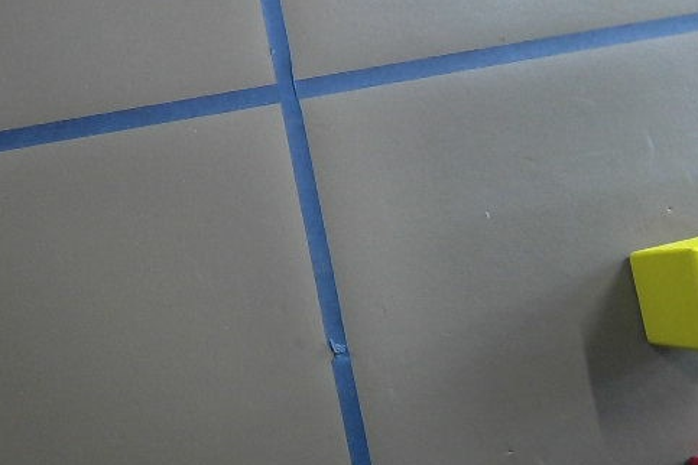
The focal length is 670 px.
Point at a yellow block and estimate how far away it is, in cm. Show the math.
Location: (681, 277)
Edges: (679, 241), (679, 345)
Size in pixels = 345 - 241 = 104 px
Physical size ~ 5.1 cm
Depth = focal length * physical size / size in pixels = 670 * 5.1 / 104 = 32.9 cm
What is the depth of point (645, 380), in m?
0.35
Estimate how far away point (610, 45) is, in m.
0.36
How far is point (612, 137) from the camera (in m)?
0.36
